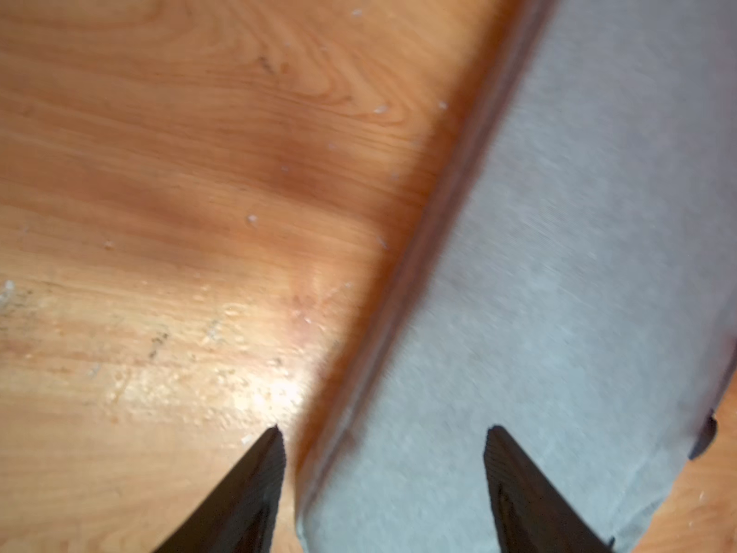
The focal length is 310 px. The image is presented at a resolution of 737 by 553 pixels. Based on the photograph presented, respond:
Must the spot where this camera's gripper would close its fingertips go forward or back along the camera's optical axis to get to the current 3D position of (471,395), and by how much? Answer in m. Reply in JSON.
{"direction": "forward", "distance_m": 0.046}

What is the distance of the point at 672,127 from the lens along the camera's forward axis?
0.458ft

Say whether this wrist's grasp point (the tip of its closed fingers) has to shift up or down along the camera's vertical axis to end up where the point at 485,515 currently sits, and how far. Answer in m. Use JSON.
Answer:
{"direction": "down", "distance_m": 0.064}

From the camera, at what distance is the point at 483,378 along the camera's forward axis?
0.142 m

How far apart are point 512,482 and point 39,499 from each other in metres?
0.181

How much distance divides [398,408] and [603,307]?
0.108m

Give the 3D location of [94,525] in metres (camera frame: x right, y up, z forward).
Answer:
(-0.119, -0.101, 0.141)

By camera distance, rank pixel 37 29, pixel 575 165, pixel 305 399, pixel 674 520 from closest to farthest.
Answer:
pixel 37 29, pixel 575 165, pixel 305 399, pixel 674 520

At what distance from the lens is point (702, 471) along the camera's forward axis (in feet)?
1.102

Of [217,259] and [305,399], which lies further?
[305,399]

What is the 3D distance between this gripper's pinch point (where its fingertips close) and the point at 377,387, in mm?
44

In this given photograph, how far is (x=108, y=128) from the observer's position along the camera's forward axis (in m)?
0.114

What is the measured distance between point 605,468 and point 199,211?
243 millimetres

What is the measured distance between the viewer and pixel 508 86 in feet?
0.431

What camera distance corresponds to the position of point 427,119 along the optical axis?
0.485 ft

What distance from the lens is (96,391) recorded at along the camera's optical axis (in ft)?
0.428

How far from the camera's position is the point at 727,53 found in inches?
5.58

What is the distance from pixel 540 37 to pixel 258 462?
177 mm

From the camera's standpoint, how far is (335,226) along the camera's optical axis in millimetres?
147

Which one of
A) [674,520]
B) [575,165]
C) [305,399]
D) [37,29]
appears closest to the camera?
[37,29]

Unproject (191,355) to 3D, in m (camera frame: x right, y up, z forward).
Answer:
(-0.077, -0.032, 0.139)

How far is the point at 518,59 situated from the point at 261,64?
0.108m

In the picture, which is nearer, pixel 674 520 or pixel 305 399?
pixel 305 399

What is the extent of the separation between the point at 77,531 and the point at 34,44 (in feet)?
0.581

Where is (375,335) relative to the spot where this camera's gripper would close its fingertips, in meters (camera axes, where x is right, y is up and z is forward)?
(0.000, 0.021, 0.056)

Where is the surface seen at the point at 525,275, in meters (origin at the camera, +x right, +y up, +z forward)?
(0.071, 0.001, 0.137)

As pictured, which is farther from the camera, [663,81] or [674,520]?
[674,520]
